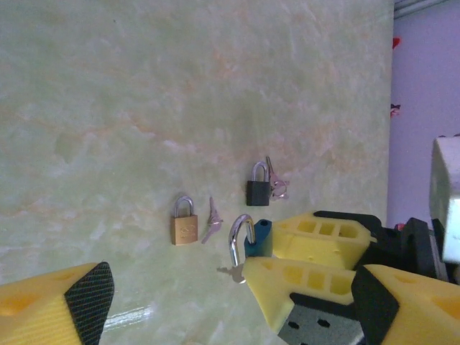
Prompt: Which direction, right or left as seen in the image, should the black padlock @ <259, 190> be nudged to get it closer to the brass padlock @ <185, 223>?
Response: left

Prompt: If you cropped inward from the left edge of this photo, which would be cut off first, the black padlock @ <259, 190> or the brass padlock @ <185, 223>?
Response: the brass padlock

